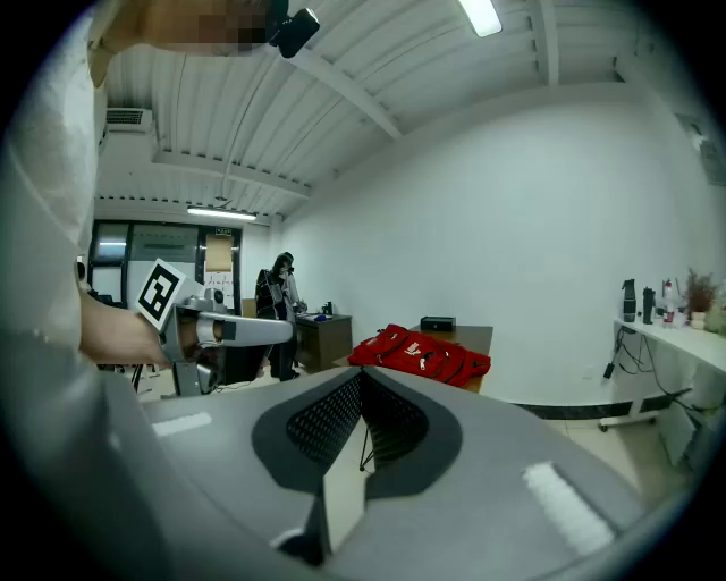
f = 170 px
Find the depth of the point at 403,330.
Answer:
About 0.77 m.
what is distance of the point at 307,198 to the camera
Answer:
About 2.90 m.
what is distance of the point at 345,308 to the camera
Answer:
About 2.23 m.
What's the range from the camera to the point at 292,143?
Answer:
About 1.77 m.
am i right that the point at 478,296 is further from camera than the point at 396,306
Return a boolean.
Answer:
False
